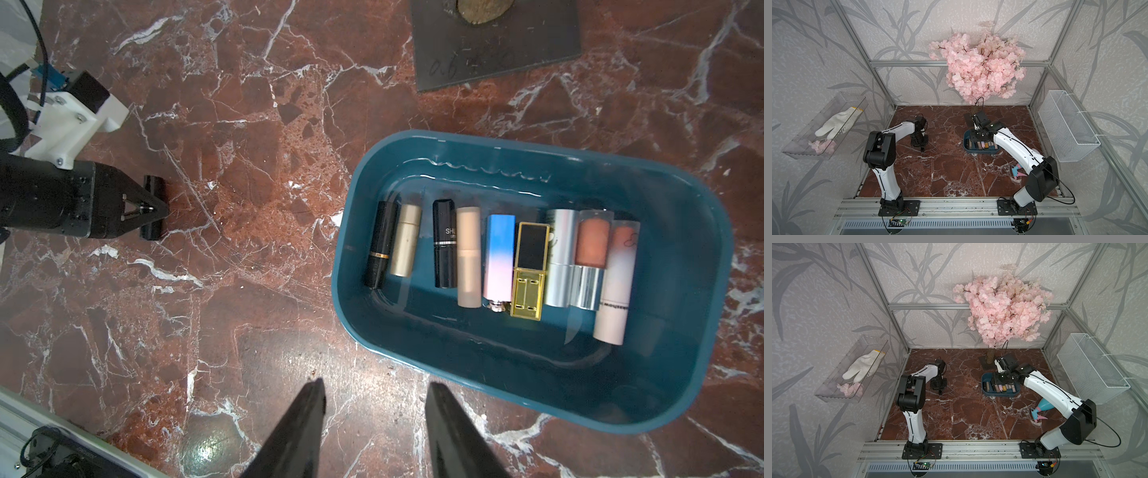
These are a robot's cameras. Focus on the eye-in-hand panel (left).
Looking down the gripper's axis, how far ahead of the tips is the storage box located at x=681, y=363? Roughly is fine. Reply in plain English.
2 inches in the pointing direction.
What's the sideways correction so the jaws line up with the storage box located at x=681, y=363? Roughly is fine. Reply in plain English.
Approximately 8 inches right.
